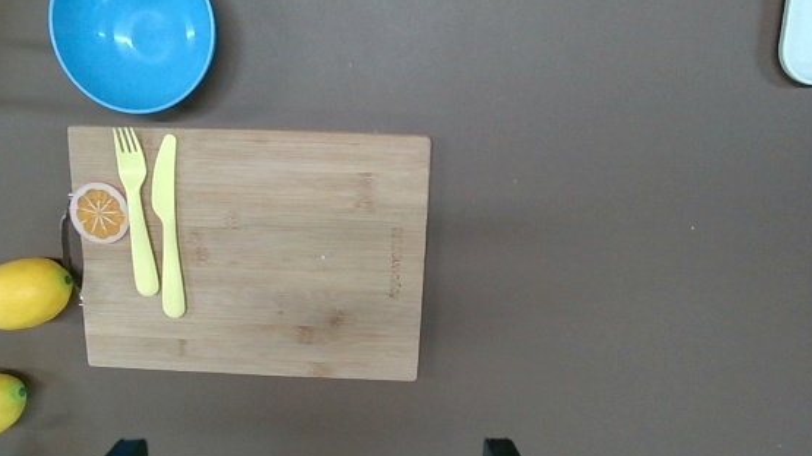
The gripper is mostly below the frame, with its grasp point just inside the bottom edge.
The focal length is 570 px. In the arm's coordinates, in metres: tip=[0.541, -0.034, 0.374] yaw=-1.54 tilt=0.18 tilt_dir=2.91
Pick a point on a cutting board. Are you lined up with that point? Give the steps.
Cutting board: at (305, 222)
Going straight down, the gripper lands at: (360, 199)
Offset right in the picture ~ -0.052 m
Offset up in the picture ~ -0.021 m
Picture right, in the arm's axes = (cos(yaw), sin(yaw)) = (cos(-1.54), sin(-1.54)) = (0.031, -1.000)
Picture up, in the arm's axes = (-sin(yaw), cos(yaw)) = (1.000, 0.031)
Move = offset right * picture right + offset up * picture up = -0.052 * (0.031, -1.000) + (-0.021) * (1.000, 0.031) = (-0.023, 0.051) m
Target = tip + move = (0.541, -0.034) + (-0.023, 0.051) = (0.518, 0.017) m
Distance to move = sqrt((-0.023)**2 + 0.051**2) = 0.056 m
Lined up (within 0.02 m)? 0.056 >= 0.02, so no
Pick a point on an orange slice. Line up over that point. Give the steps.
Orange slice: at (95, 208)
Going straight down, the gripper lands at: (360, 199)
Offset right in the picture ~ -0.248 m
Offset up in the picture ~ -0.004 m
Picture right, in the arm's axes = (cos(yaw), sin(yaw)) = (cos(-1.54), sin(-1.54)) = (0.031, -1.000)
Picture up, in the arm's axes = (-sin(yaw), cos(yaw)) = (1.000, 0.031)
Move = offset right * picture right + offset up * picture up = -0.248 * (0.031, -1.000) + (-0.004) * (1.000, 0.031) = (-0.012, 0.248) m
Target = tip + move = (0.541, -0.034) + (-0.012, 0.248) = (0.529, 0.214) m
Distance to move = sqrt((-0.012)**2 + 0.248**2) = 0.248 m
Lined up already (within 0.02 m)? 0.248 >= 0.02, so no
